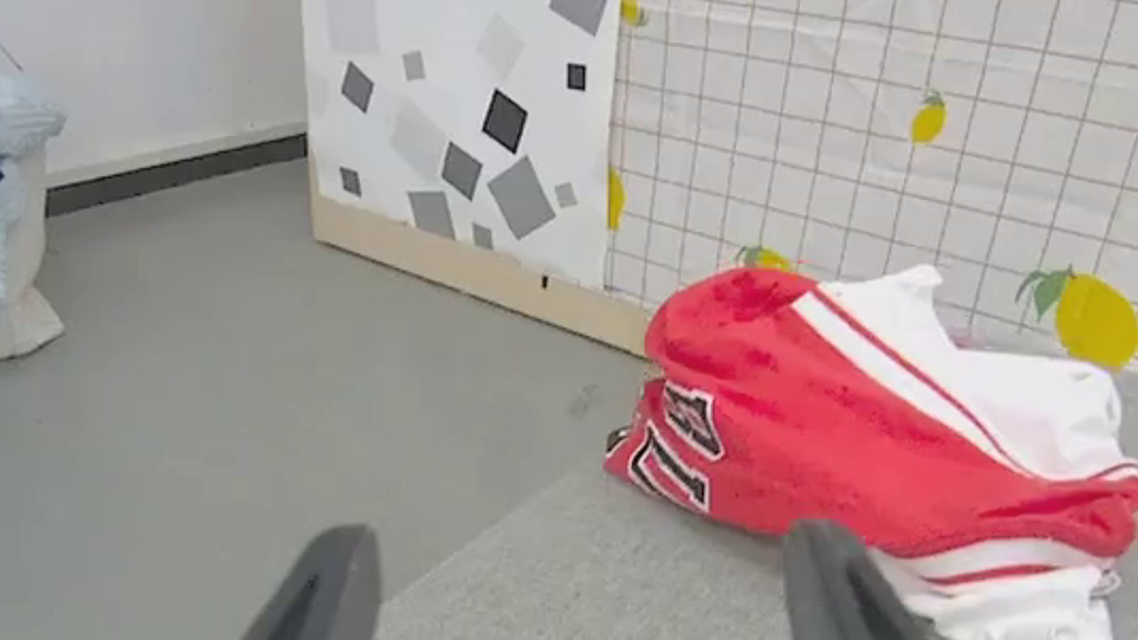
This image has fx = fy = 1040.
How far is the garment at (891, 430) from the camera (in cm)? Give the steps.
Real size ≈ 19.4 cm
Edges: (655, 314), (1128, 547)
Apparent size = √((1128 - 655)² + (547 - 314)²) = 527 px
Depth = focal length · real size / apparent size = 1040 · 19.4 / 527 = 38.3 cm
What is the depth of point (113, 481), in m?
1.078
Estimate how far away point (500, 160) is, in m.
1.346
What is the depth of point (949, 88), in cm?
98.5
